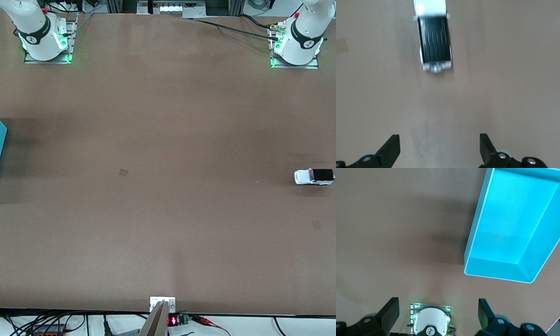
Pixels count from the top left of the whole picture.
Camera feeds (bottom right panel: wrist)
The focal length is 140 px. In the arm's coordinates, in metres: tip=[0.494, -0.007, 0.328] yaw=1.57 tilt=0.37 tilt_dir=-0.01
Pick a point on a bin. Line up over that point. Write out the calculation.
Bin: at (504, 237)
Spot straight below the gripper: (445, 224)
Offset right in the picture ≈ 0.212 m
Offset up in the picture ≈ -0.049 m
Picture right, in the arm's axes = (cos(yaw), sin(yaw)) = (cos(1.57), sin(1.57)) = (0.001, 1.000)
Picture up, in the arm's axes = (-sin(yaw), cos(yaw)) = (-1.000, 0.001)
Move = offset right * picture right + offset up * picture up = 0.212 * (0.001, 1.000) + (-0.049) * (-1.000, 0.001) = (0.049, 0.212) m
Target = tip + move = (0.494, -0.007) + (0.049, 0.212) = (0.543, 0.205) m
Length of the move = sqrt(0.049^2 + 0.212^2) = 0.218 m
Lined up already (within 0.02 m)? 0.218 >= 0.02, so no
